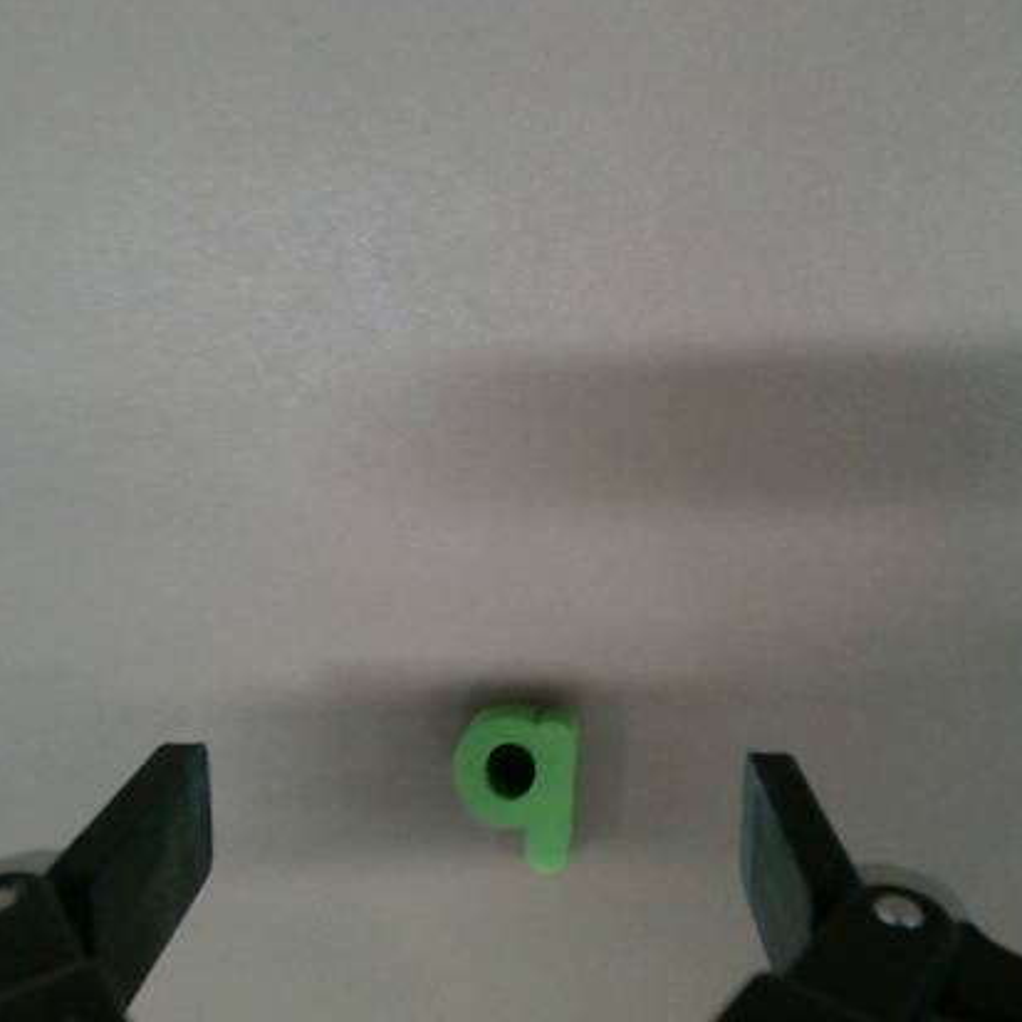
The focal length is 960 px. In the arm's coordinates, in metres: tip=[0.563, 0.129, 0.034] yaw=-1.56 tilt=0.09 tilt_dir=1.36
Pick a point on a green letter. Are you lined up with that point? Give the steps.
Green letter: pixel (523, 775)
Going straight down, the gripper lands at: (500, 735)
Error right in the image ~ 0.004 m
Error up in the image ~ -0.011 m
Image right, in the arm's axes = (cos(yaw), sin(yaw)) = (cos(-1.56), sin(-1.56)) = (0.011, -1.000)
Image up, in the arm's axes = (-sin(yaw), cos(yaw)) = (1.000, 0.011)
Move = error right * image right + error up * image up = 0.004 * (0.011, -1.000) + (-0.011) * (1.000, 0.011) = (-0.011, -0.004) m
Target = tip + move = (0.563, 0.129) + (-0.011, -0.004) = (0.552, 0.125) m
Length of the move = sqrt((-0.011)**2 + (-0.004)**2) = 0.012 m
Lined up (within 0.02 m)? 0.012 < 0.02, so yes
